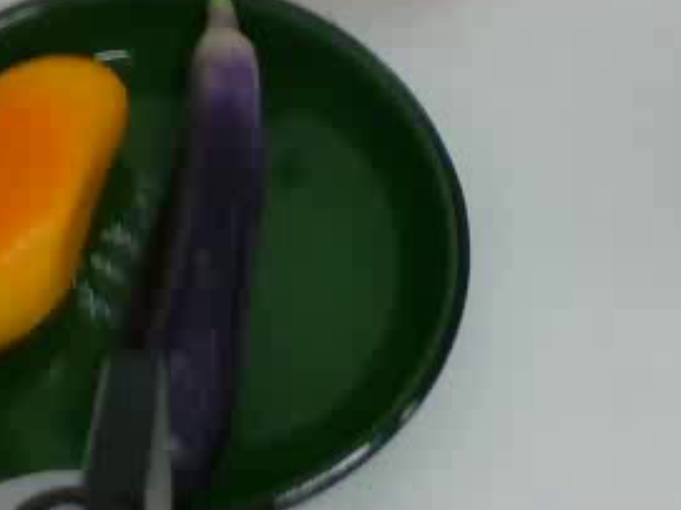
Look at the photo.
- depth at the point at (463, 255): 53.9 cm
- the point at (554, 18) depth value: 62.7 cm
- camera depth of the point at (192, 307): 50.4 cm
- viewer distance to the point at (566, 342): 56.1 cm
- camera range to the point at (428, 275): 54.4 cm
